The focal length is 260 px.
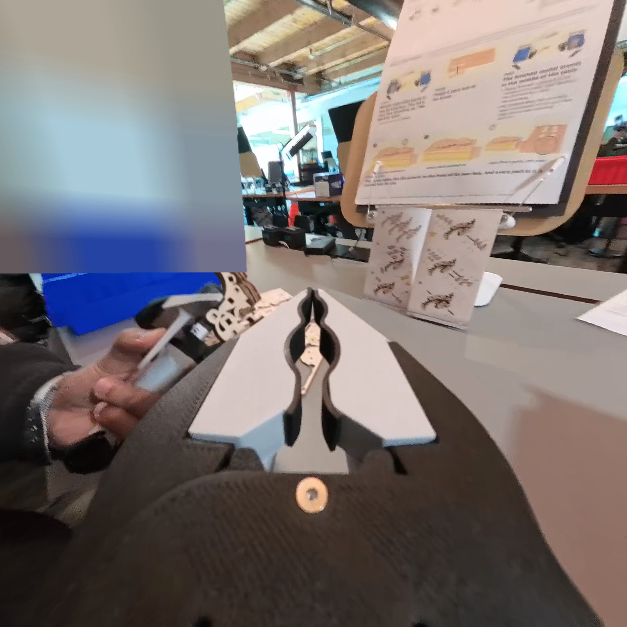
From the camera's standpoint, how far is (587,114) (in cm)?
31.7

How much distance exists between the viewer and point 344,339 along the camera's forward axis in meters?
0.096

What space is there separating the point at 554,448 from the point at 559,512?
56mm

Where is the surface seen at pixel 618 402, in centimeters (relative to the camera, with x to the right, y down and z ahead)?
(29.6, 8.6, 25.5)

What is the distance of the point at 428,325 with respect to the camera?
39.7cm

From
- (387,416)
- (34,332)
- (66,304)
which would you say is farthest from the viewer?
(34,332)

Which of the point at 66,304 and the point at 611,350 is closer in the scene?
the point at 611,350

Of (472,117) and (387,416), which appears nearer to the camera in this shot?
(387,416)

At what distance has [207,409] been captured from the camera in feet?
0.230

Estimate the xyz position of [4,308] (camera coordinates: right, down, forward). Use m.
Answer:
(-0.888, -0.015, 0.756)

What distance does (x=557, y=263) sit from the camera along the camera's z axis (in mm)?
2388

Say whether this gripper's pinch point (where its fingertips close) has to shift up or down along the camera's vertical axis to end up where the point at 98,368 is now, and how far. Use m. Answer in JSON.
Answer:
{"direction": "down", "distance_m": 0.059}

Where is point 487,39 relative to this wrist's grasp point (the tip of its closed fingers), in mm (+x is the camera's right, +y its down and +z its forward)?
(250, -380, 226)

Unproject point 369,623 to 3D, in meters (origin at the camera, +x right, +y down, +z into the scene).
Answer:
(0.008, 0.043, 0.037)

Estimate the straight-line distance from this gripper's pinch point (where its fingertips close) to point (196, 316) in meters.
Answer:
0.088

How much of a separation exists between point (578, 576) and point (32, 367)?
45.1cm

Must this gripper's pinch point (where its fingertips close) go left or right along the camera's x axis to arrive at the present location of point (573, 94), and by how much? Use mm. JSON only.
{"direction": "right", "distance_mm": 319}

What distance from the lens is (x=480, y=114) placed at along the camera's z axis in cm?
37.4

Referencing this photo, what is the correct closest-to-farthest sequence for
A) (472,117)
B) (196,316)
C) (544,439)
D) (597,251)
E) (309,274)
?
1. (196,316)
2. (544,439)
3. (472,117)
4. (309,274)
5. (597,251)

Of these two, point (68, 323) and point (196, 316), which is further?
point (68, 323)

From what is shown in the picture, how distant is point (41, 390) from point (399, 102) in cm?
60.4

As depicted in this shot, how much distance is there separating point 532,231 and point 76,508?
61.0 centimetres

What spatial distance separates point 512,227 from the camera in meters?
0.365

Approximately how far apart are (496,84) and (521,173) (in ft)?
0.447

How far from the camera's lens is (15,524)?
0.207 m

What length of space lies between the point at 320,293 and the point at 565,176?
0.405 meters

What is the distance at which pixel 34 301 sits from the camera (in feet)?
2.592
